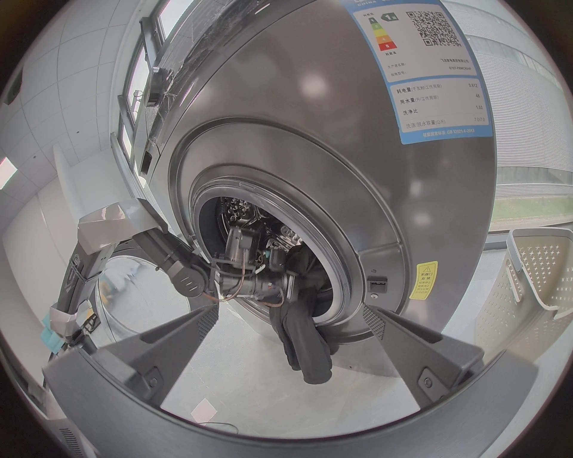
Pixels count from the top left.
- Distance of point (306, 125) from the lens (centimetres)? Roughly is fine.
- Close to 9 cm.
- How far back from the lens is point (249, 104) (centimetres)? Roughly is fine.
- Its depth is about 10 cm.
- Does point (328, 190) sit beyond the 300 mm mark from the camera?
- No
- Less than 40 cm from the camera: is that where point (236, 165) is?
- Yes
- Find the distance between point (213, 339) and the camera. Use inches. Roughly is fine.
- Close to 25 in.
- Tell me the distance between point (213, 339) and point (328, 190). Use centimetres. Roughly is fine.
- I get 89 cm.
